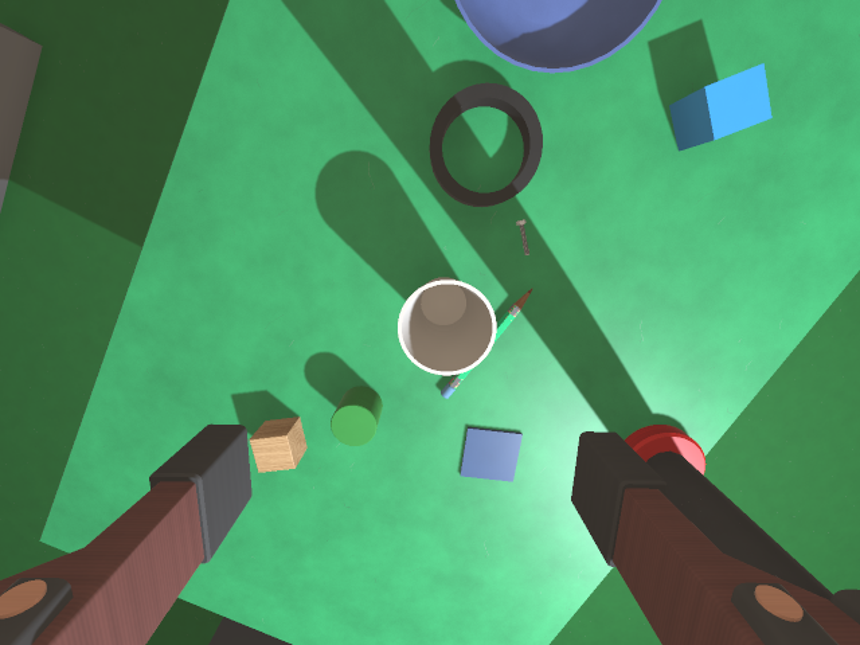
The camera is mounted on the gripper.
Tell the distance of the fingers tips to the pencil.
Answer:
About 29.4 centimetres.
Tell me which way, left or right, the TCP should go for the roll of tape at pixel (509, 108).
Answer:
Right.
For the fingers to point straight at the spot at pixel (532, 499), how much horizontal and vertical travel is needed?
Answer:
Right: 13.1 centimetres and down: 24.3 centimetres.
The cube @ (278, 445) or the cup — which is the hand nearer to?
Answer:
The cup.
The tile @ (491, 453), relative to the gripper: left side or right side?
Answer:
Right.
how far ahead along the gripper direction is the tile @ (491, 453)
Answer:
About 28.9 centimetres.
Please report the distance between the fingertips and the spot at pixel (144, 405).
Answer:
About 44.8 centimetres.
